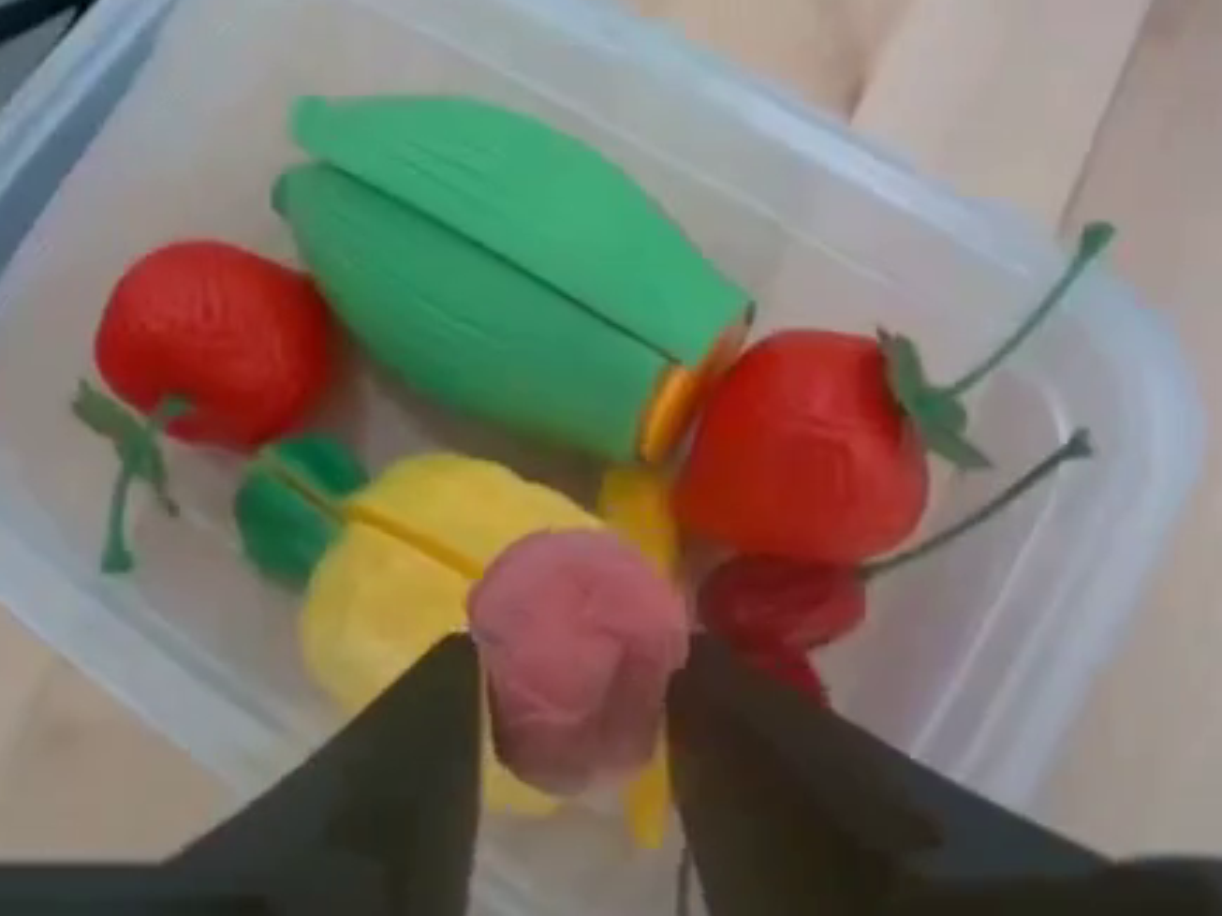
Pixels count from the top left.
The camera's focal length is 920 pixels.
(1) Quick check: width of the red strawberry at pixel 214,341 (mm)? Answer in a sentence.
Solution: It measures about 40 mm.
